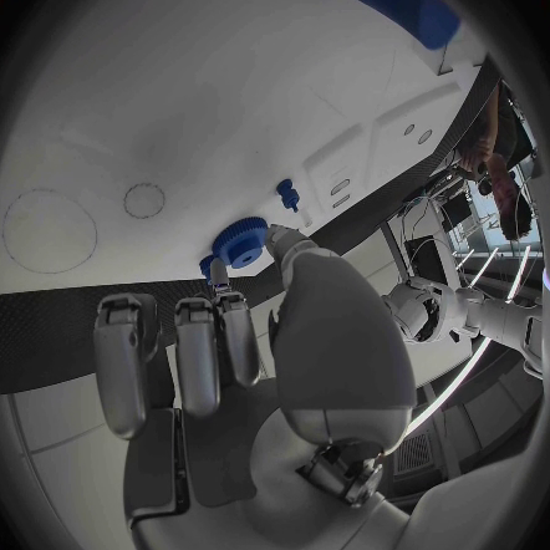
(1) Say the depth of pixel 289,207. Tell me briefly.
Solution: Roughly 13.4 cm from the viewpoint.
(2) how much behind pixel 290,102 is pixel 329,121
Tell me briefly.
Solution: 2.0 cm.
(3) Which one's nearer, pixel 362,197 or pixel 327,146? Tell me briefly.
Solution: Pixel 327,146 sits closer.
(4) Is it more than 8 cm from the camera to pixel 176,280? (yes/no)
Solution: yes
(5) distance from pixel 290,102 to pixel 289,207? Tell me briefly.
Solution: About 6.9 cm, straight-line.
